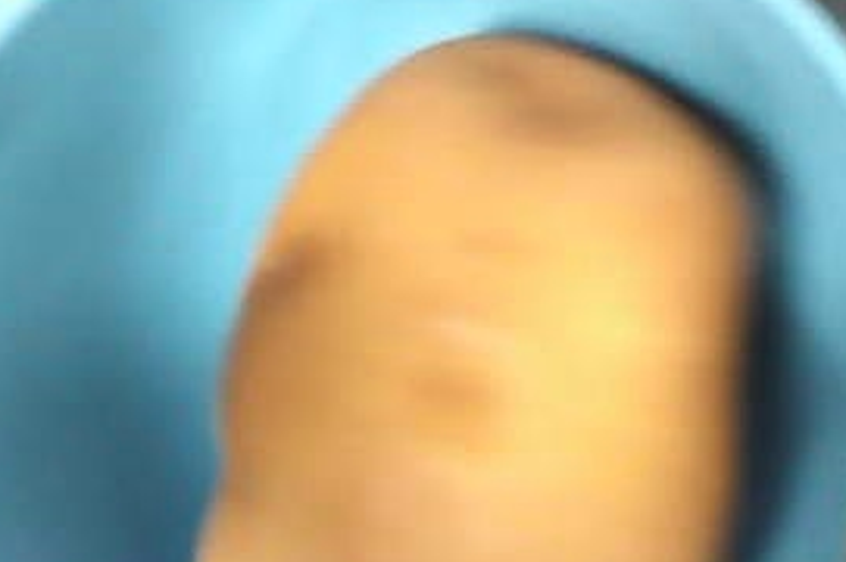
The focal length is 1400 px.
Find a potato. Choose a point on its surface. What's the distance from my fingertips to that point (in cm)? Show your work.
Where the fingertips would meet: at (388, 519), depth ≈ 13.4 cm
Potato: at (476, 423), depth ≈ 14.7 cm
Forward = object depth - fingertip depth = 14.7 - 13.4 = 1.3 cm
Right of the fingertips ≈ 0.9 cm
Down from the fingertips ≈ -0.8 cm
Straight-line distance = √(forward² + right² + down²) = √(1.3² + 0.9² + (-0.8)²) = 1.8 cm
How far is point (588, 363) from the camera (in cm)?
14.7
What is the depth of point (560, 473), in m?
0.147
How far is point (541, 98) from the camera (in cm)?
15.8
